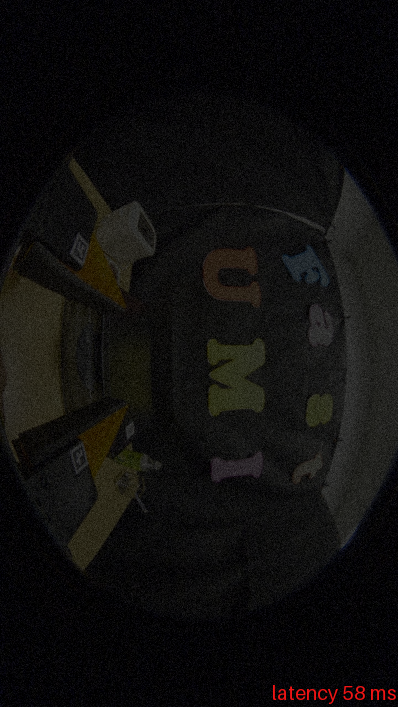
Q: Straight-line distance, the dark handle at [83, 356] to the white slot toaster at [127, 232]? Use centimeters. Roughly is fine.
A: The dark handle at [83, 356] and the white slot toaster at [127, 232] are 38 centimeters apart.
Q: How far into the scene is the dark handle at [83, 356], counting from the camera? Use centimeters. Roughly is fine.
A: The dark handle at [83, 356] appears at a camera distance of 23 centimeters.
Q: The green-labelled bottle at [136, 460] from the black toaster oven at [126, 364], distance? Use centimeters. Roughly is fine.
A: The Euclidean distance from the green-labelled bottle at [136, 460] to the black toaster oven at [126, 364] measures 33 centimeters.
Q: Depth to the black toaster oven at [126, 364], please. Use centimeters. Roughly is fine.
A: In camera coordinates, the black toaster oven at [126, 364] has a depth of 35 centimeters.
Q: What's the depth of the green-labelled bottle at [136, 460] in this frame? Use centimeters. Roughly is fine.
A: Looking through the camera, the green-labelled bottle at [136, 460] is about 47 centimeters away.
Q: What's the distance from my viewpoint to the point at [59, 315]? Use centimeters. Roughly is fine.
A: The picture puts the point at [59, 315] at a depth of 31 centimeters.
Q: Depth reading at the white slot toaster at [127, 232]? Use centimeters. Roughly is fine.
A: The camera is separated from the white slot toaster at [127, 232] by 39 centimeters.
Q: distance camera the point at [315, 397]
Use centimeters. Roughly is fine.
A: The camera's distance to the point at [315, 397] comes out to 81 centimeters.
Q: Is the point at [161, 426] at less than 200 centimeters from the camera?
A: Yes
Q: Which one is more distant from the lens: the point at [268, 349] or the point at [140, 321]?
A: Given the point at [268, 349] and the point at [140, 321], the farther one from the lens is the point at [268, 349].
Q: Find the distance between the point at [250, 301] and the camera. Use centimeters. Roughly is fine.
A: The picture puts the point at [250, 301] at a depth of 79 centimeters.
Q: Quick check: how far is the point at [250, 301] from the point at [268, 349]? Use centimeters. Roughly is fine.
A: The distance from the point at [250, 301] to the point at [268, 349] is 26 centimeters.
